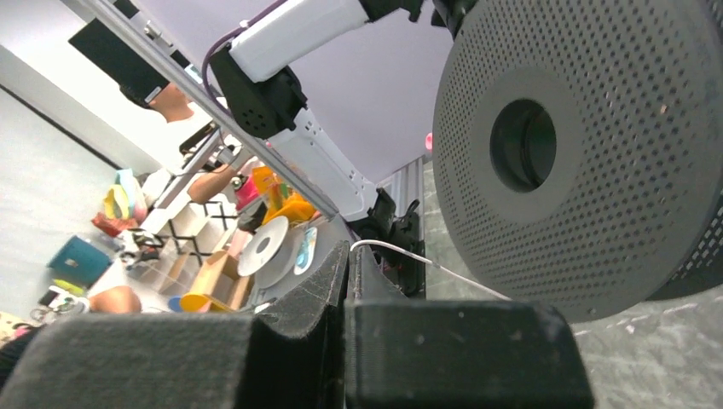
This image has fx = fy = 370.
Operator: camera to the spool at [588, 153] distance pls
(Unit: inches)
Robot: 6.8in
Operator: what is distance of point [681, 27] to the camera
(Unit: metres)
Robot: 0.133m
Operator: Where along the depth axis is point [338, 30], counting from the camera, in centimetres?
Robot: 38.4cm
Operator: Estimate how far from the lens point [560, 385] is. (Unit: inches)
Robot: 1.1in
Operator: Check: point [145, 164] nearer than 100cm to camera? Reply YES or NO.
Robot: NO
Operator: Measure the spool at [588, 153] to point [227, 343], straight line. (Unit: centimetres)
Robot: 18.5cm
